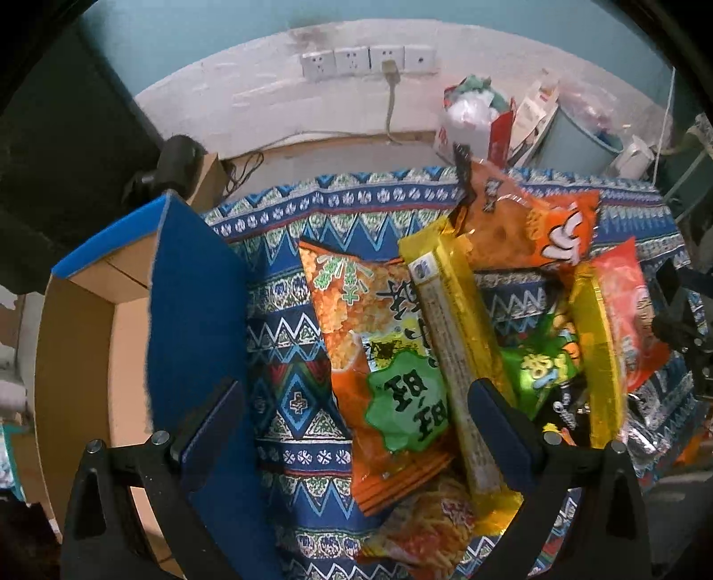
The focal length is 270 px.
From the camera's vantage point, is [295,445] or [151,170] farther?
[151,170]

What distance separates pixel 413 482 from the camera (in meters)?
0.131

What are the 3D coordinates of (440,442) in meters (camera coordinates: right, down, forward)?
(0.052, 0.085, 0.143)

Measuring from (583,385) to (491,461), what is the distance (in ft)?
0.401

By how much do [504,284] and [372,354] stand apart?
0.147 m

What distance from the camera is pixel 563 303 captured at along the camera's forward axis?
17.3cm

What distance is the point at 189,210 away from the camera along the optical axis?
14.8cm

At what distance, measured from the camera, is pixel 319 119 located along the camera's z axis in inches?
26.26

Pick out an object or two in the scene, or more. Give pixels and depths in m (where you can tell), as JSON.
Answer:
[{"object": "cardboard box", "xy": [89, 357]}, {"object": "snack packets", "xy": [392, 357], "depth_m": 0.145}, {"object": "patterned cloth", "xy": [290, 402], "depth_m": 0.186}]

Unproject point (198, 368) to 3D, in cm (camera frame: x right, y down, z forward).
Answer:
(-9.1, 3.9, 13.7)

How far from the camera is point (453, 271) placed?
6.39 inches

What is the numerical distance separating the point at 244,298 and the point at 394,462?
0.567ft

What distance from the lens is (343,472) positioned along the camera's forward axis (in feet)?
0.536

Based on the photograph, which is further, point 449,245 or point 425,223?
point 425,223

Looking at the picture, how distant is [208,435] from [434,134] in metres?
0.907

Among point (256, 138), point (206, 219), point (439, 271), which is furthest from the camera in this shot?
point (256, 138)

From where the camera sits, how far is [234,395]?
0.093 meters

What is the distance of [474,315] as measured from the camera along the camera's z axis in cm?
15.1
